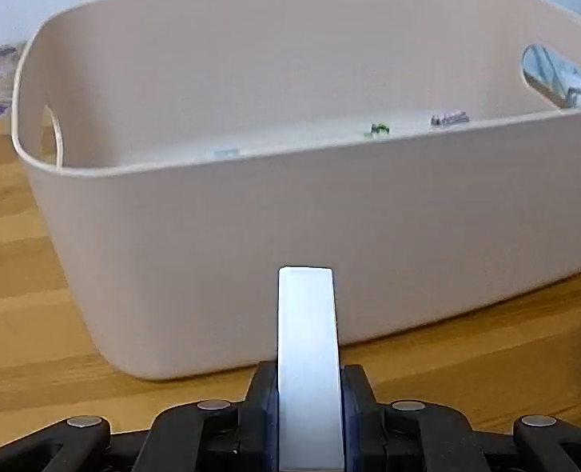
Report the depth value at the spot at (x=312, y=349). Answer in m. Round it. The distance between the lens and the spot at (x=312, y=349) is 0.14 m.
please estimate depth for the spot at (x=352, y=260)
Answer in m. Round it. Relative to the camera, the spot at (x=352, y=260) sits at a depth of 0.22 m.
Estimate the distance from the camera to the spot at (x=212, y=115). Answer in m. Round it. In camera coordinates, the spot at (x=212, y=115) has a depth of 0.38 m.
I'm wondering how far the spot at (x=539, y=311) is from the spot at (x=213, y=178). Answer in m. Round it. Taking depth into account, the spot at (x=213, y=178) and the spot at (x=539, y=311) are 0.20 m apart.
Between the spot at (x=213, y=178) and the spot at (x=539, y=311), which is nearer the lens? Between the spot at (x=539, y=311) and the spot at (x=213, y=178), the one that comes first in depth is the spot at (x=213, y=178).
